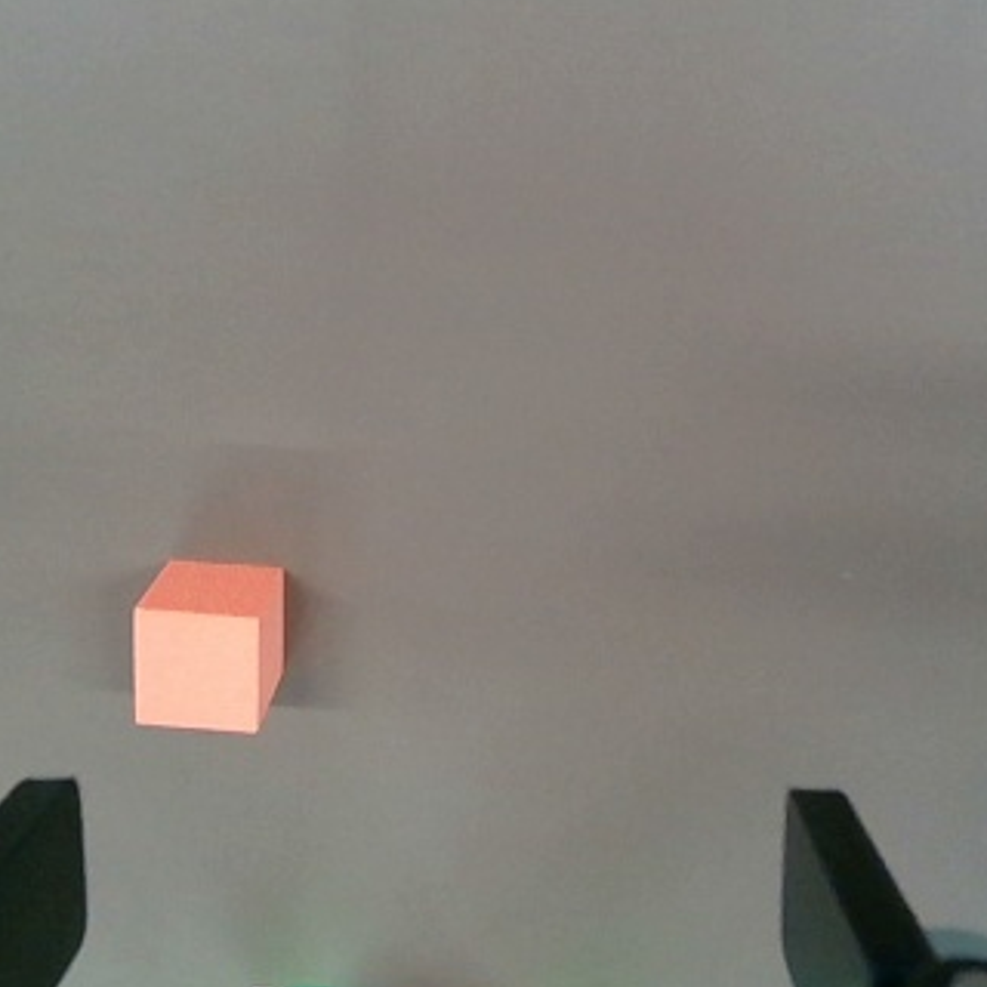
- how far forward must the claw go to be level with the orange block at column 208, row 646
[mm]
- 395 mm.
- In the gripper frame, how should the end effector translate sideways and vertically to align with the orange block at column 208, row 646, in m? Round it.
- Left 0.14 m and down 0.12 m.
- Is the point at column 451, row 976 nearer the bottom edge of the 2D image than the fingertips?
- Yes.
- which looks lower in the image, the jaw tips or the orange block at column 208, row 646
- The jaw tips.
